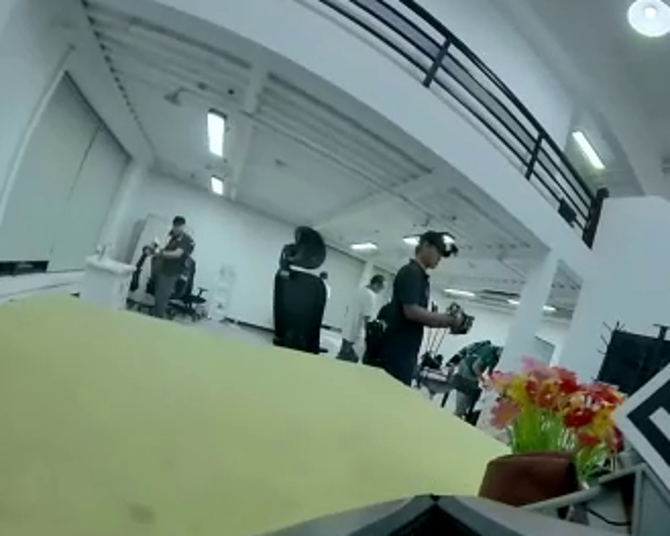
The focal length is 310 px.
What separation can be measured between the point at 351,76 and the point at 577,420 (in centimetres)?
252.4

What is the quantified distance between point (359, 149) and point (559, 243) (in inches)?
99.76

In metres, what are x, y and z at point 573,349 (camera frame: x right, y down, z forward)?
(2.948, 0.911, 2.984)

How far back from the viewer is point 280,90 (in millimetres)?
2920

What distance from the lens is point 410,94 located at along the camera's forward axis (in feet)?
7.63

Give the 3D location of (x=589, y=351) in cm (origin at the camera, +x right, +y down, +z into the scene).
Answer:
(302.6, 88.4, 276.5)

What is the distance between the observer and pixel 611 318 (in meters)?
2.69

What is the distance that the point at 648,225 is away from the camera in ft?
8.91

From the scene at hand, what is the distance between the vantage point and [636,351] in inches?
80.71

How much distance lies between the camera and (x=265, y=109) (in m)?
3.33

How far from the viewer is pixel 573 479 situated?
0.12 metres

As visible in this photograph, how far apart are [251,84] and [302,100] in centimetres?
47.9

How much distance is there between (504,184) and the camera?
2.68 meters

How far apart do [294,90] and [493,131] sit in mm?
1919

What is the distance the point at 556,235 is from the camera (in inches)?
118.80

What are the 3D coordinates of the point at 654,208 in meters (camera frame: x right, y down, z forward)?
(3.983, -1.093, 2.714)

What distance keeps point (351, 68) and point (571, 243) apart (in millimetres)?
3113
